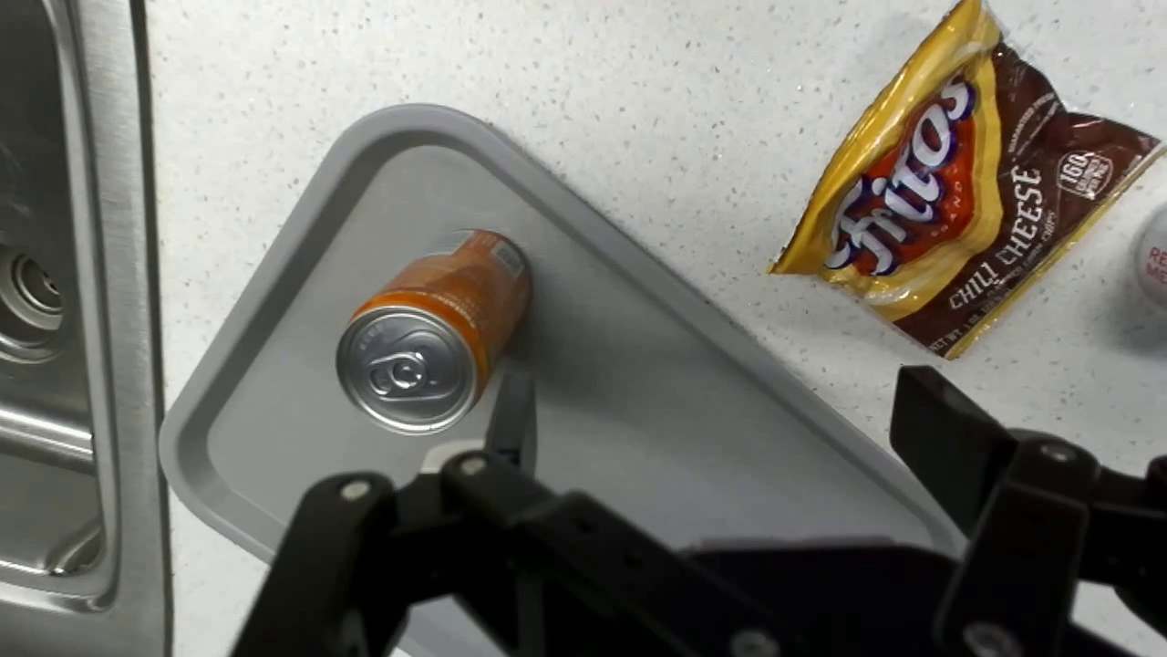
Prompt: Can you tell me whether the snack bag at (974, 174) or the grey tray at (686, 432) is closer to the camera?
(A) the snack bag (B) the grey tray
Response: (A)

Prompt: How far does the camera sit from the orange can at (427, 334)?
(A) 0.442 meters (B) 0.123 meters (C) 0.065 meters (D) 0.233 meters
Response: (D)

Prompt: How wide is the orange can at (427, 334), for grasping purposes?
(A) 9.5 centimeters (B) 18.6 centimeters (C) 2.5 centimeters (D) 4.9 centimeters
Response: (D)

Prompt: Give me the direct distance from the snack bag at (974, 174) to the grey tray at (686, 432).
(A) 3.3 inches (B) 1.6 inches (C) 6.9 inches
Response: (C)

